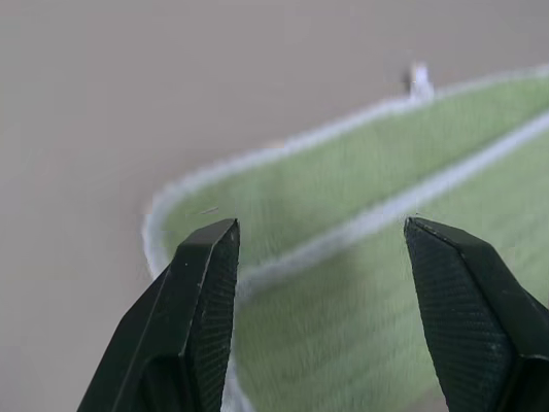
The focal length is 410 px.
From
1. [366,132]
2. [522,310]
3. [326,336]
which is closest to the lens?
[522,310]

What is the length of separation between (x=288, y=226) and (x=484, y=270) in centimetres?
10.6

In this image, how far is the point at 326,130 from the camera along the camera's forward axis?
0.685 ft

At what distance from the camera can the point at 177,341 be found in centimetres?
6.2

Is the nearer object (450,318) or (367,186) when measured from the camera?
(450,318)

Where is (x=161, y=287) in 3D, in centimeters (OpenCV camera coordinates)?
(-2.0, 1.4, 7.1)

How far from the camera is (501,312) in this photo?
0.205 ft

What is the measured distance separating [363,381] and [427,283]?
69 mm

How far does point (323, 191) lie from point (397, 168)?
1.63 inches

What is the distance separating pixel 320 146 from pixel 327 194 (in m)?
0.029

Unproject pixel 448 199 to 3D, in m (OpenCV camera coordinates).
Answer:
(0.084, -0.003, 0.193)

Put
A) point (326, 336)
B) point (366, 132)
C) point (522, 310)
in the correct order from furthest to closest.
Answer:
1. point (366, 132)
2. point (326, 336)
3. point (522, 310)

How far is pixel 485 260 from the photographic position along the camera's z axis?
0.073 meters

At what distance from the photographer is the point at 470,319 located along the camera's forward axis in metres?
0.068

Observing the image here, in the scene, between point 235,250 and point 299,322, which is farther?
point 299,322

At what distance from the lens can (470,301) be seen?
0.225 feet

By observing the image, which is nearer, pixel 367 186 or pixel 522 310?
pixel 522 310

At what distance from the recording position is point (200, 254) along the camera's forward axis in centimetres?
7.7

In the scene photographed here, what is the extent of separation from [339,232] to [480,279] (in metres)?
0.104

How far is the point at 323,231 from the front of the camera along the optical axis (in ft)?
0.565

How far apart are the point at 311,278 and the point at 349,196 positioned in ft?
0.151

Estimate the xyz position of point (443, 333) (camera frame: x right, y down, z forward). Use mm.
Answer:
(33, 25, 80)

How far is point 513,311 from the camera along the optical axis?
6.3cm
